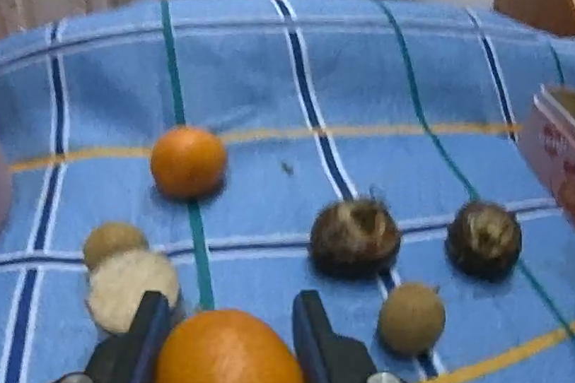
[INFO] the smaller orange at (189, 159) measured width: 3.7 cm
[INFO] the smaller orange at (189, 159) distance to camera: 20.4 cm
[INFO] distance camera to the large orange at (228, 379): 8.5 cm
